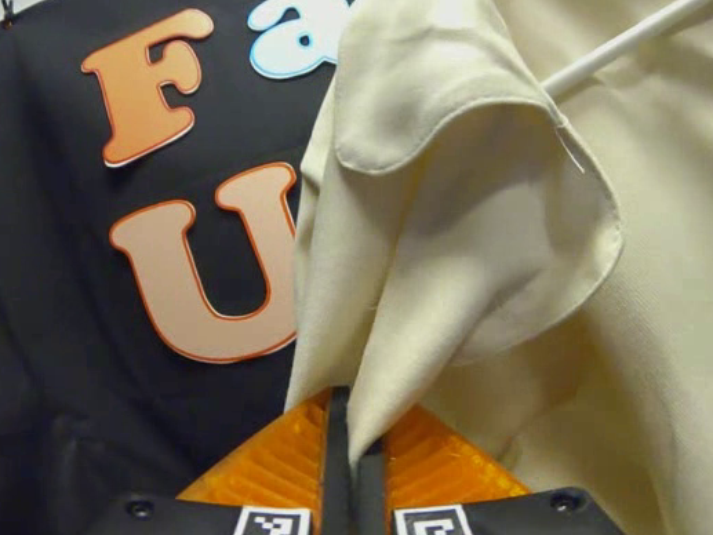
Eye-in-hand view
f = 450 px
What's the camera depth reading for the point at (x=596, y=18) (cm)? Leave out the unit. 13.8
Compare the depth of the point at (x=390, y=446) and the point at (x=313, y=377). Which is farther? point at (x=313, y=377)
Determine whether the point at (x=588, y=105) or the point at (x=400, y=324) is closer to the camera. point at (x=400, y=324)
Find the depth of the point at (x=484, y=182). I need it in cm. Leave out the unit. 11.3
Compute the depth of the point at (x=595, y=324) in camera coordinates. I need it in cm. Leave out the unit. 14.1
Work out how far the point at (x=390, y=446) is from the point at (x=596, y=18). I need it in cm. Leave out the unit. 19.7
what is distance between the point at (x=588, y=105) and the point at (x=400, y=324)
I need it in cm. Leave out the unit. 12.3
